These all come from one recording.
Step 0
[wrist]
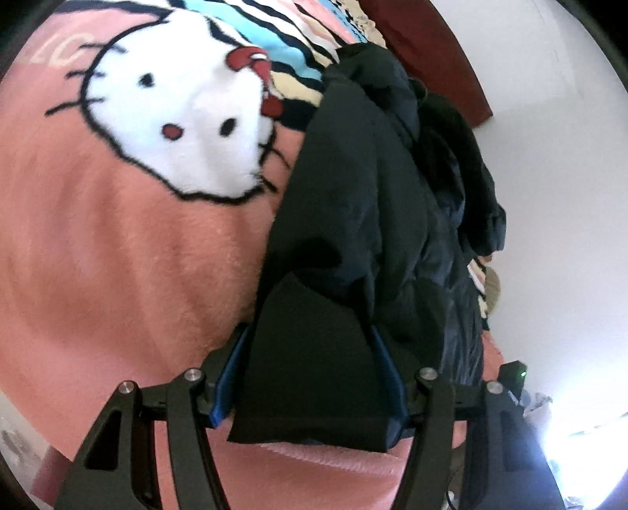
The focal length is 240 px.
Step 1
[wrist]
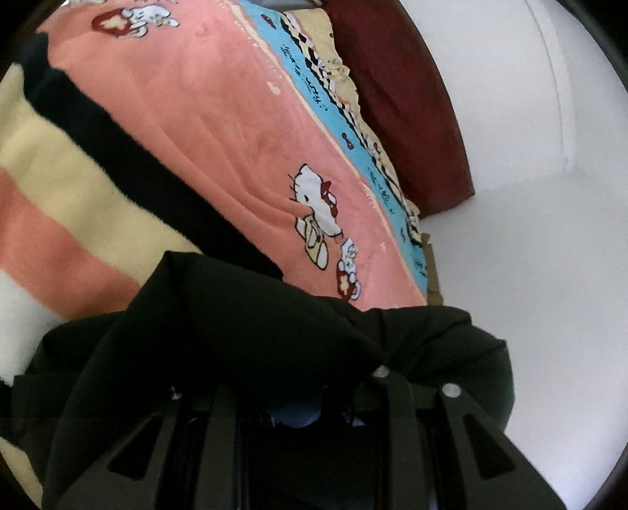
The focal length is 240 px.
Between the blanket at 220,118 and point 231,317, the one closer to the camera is point 231,317.
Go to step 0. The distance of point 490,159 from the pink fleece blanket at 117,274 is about 195 cm.
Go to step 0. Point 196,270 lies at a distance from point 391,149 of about 17 cm.
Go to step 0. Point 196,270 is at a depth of 10 cm.
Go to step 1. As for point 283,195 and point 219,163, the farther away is point 283,195.
